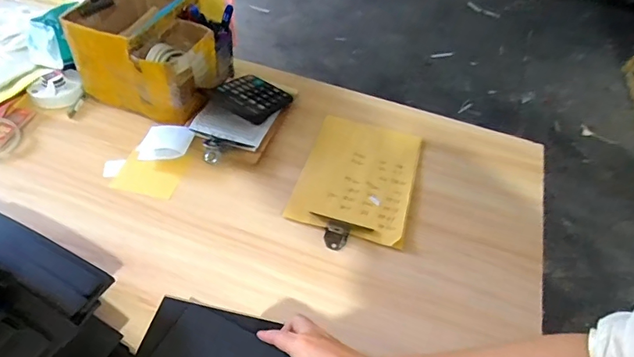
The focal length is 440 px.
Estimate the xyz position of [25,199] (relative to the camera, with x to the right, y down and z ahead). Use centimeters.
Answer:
(-43.5, 3.2, 65.9)

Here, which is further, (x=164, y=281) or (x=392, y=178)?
(x=392, y=178)

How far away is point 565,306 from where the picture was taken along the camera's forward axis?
1.547m

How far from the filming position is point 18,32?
937mm

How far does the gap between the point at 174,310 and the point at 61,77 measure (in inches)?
21.22

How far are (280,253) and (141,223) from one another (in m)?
0.210

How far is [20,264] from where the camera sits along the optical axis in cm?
49.3

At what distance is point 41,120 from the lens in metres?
0.789

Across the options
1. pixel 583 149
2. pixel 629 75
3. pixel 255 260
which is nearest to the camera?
pixel 255 260

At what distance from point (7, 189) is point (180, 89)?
11.84 inches

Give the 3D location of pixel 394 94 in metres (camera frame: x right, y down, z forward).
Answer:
(0.496, -0.536, 2.820)

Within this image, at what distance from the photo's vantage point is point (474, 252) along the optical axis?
656 mm

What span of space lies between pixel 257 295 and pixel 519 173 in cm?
51.2

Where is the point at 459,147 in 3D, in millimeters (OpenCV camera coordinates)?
(266, -58, 824)

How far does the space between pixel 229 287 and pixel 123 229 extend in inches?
7.34

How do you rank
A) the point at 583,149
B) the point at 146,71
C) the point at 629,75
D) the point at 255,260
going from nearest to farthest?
the point at 255,260, the point at 146,71, the point at 583,149, the point at 629,75

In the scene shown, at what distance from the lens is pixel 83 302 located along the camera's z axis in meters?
0.477

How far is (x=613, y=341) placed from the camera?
0.356 meters

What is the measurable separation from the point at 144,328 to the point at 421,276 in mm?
366

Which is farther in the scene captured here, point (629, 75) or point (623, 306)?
point (629, 75)

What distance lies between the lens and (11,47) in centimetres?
90.6

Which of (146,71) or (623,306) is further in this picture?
(623,306)

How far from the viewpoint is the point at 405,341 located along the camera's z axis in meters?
0.554
